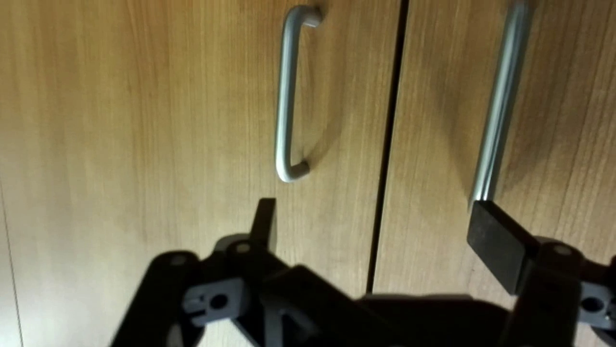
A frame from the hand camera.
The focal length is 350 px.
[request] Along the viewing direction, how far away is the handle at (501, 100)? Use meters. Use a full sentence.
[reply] The estimated depth of the handle at (501, 100) from the camera is 0.156 meters.
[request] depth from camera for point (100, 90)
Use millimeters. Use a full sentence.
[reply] Seen from the camera, point (100, 90) lies at a depth of 304 millimeters.
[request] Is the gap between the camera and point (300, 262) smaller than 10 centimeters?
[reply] No.
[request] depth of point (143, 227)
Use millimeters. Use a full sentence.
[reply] The depth of point (143, 227) is 314 millimeters.
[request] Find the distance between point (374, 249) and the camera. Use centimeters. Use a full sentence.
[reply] Point (374, 249) lies at roughly 23.1 centimeters from the camera.
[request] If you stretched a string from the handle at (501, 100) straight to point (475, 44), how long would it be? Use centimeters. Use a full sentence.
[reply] The handle at (501, 100) and point (475, 44) are 4.6 centimeters apart.
